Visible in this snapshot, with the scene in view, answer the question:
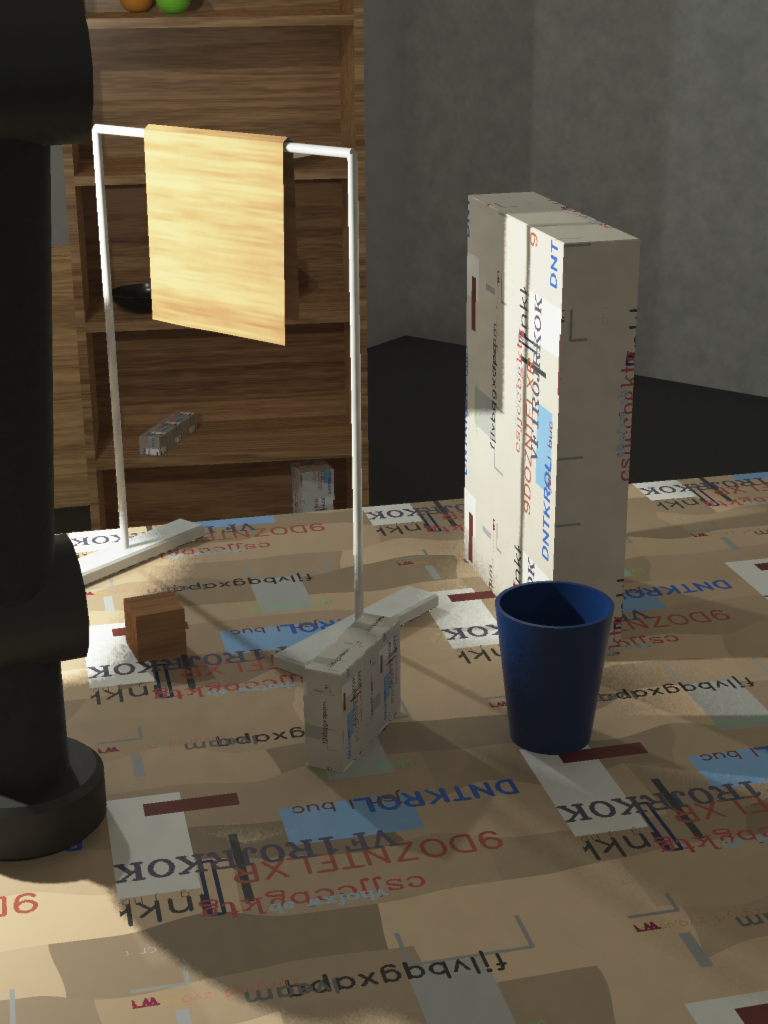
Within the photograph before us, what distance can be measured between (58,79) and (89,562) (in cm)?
66.2

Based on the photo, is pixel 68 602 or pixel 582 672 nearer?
pixel 68 602

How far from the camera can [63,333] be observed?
3521mm

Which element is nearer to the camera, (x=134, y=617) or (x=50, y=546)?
(x=50, y=546)

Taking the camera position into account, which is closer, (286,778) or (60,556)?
(60,556)

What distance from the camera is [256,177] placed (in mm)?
1114

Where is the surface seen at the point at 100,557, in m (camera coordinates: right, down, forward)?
(-0.235, 0.038, 1.309)

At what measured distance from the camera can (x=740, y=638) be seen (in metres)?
1.179

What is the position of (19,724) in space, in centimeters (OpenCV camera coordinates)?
(-20.6, 12.0, 89.3)

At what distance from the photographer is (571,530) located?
110.9 centimetres

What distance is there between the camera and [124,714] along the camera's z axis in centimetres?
107.2

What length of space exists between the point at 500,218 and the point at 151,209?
263mm

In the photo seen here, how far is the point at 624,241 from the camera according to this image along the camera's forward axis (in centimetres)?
104.6

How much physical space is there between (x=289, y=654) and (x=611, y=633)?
0.234 metres

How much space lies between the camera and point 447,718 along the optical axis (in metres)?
1.063

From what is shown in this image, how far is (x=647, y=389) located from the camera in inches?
179.86

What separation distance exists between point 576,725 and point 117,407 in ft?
1.611
